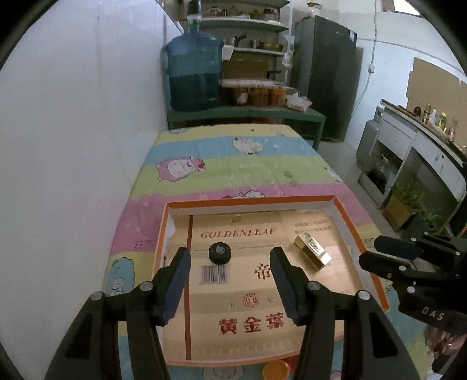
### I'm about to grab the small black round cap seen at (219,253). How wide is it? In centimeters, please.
3.0 cm

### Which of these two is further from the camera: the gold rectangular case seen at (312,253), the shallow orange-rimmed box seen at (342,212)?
the shallow orange-rimmed box

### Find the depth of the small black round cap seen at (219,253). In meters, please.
0.226 m

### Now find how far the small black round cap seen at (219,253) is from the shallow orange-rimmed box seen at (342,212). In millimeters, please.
222 mm

